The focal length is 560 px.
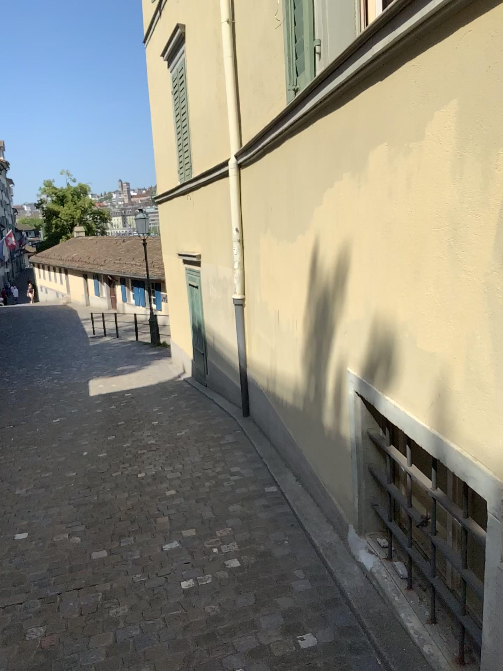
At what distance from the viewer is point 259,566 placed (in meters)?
2.94

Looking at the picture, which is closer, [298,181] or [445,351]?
[445,351]

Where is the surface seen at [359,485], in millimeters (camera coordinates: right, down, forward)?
(538, 766, 2844)

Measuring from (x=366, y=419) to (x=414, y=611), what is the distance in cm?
82

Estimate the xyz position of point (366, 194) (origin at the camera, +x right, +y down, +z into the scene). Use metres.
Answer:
(0.48, -0.59, 2.38)

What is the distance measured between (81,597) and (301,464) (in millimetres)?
1816

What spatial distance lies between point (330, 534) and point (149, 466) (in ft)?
7.35

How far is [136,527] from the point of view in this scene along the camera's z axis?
144 inches

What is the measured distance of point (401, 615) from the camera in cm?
226

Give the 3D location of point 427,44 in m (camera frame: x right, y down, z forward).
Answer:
(0.56, -0.93, 1.82)

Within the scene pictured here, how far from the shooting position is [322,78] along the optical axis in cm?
283

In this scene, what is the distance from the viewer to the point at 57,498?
4.39 metres

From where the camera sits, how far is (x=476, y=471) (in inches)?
63.3

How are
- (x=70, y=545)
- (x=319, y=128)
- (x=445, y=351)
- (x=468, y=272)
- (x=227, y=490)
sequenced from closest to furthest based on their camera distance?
(x=468, y=272), (x=445, y=351), (x=319, y=128), (x=70, y=545), (x=227, y=490)

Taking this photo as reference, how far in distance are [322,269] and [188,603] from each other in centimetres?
182

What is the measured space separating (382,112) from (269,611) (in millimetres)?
2166

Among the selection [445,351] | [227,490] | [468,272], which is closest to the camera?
[468,272]

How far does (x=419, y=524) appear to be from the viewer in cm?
236

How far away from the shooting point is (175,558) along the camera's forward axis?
315 centimetres

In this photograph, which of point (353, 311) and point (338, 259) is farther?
point (338, 259)

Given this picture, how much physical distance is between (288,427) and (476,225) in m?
2.97

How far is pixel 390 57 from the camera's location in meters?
2.08

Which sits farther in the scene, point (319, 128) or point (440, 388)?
point (319, 128)
